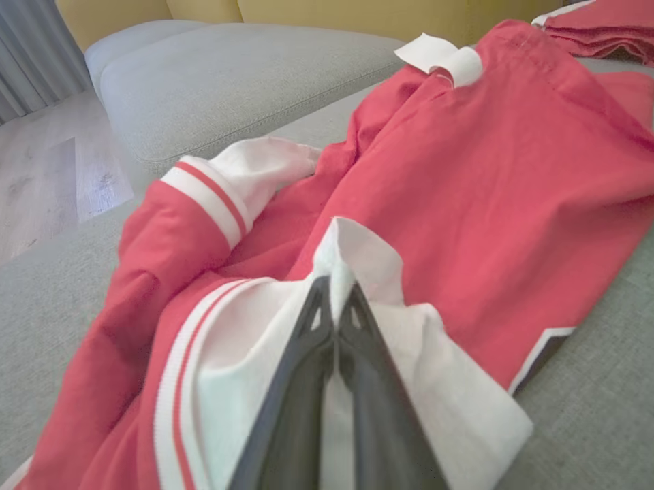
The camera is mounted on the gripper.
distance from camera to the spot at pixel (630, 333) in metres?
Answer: 0.119 metres
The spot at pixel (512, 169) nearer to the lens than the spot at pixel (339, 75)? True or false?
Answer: true
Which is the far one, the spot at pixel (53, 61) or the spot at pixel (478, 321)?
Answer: the spot at pixel (53, 61)
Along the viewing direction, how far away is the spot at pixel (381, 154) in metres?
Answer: 0.160 metres
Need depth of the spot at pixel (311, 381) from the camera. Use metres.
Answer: 0.068 metres
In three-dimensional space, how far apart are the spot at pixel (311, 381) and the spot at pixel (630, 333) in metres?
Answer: 0.130 metres
